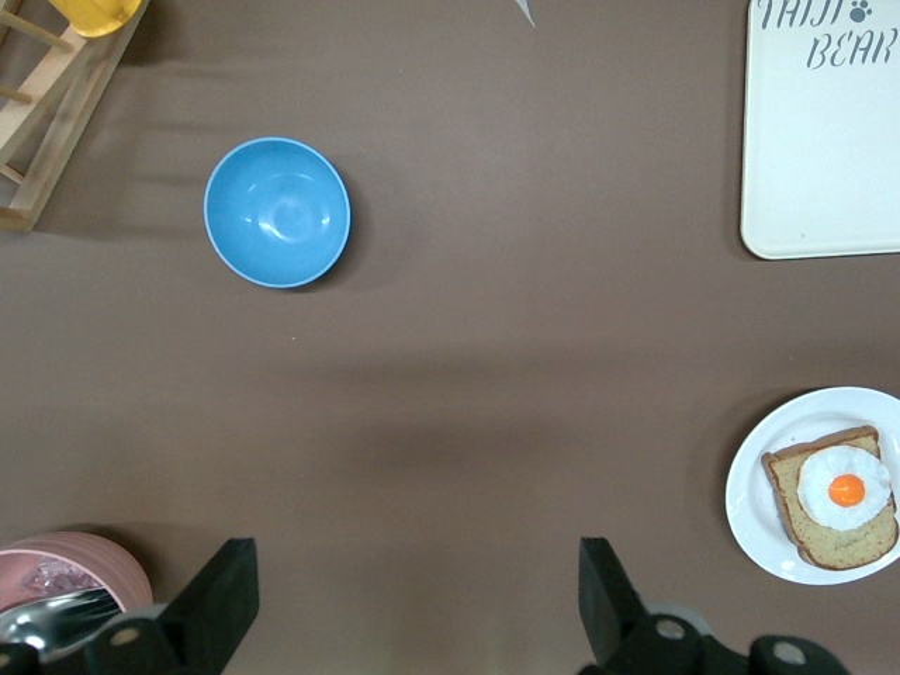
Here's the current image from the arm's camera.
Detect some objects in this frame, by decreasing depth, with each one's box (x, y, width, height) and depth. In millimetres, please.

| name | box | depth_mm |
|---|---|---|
| silver spoon | [0, 588, 121, 73] | 596 |
| white plate | [726, 387, 174, 198] | 589 |
| bread slice | [761, 426, 138, 145] | 576 |
| pink cup | [0, 532, 153, 80] | 570 |
| fried egg | [797, 446, 95, 86] | 565 |
| blue bowl | [204, 136, 146, 152] | 549 |
| white tray | [741, 0, 159, 259] | 531 |
| wooden rack | [0, 0, 149, 232] | 529 |

